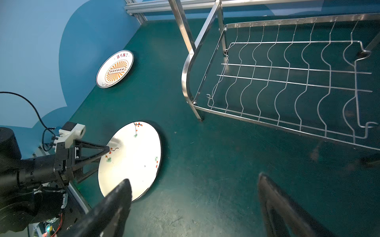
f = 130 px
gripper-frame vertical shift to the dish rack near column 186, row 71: Up 3.3 centimetres
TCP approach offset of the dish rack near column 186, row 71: 19.3 centimetres
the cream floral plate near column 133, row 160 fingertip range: 32.1 centimetres
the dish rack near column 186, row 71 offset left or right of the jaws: Left 0.5 centimetres
